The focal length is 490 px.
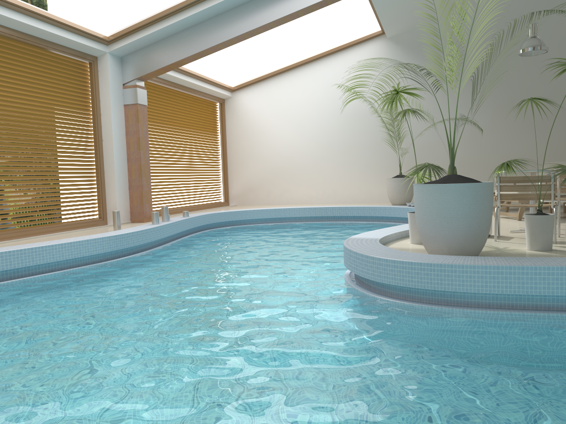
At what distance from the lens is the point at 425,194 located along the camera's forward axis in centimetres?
409

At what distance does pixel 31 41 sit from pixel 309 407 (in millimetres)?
7327

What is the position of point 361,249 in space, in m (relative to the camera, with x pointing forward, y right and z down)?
(4.34, 0.69, 0.34)

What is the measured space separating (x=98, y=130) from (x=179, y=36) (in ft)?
7.21

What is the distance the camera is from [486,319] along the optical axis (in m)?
3.28

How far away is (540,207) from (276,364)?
123 inches

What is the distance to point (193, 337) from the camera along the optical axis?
124 inches

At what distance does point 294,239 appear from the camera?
793cm

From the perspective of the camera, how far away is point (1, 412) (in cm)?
218

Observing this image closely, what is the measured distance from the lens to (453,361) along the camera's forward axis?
258 cm

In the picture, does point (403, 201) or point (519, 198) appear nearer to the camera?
point (519, 198)

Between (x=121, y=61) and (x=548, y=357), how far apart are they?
8516 millimetres

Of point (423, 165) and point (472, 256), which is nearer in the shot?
point (472, 256)

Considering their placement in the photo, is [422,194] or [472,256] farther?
[422,194]

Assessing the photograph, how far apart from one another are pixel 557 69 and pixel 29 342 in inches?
472

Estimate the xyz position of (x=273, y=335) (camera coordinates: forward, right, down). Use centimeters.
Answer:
(312, -6, 79)

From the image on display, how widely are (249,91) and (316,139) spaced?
7.68 feet

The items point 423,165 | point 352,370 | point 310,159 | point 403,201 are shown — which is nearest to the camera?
point 352,370

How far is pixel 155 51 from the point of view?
8.76 meters

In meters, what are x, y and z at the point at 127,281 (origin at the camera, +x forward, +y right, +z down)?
(5.02, -1.59, 0.71)

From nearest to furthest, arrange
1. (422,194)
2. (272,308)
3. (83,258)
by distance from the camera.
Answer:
(272,308), (422,194), (83,258)

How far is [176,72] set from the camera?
1085cm

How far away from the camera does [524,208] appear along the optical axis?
7065 millimetres
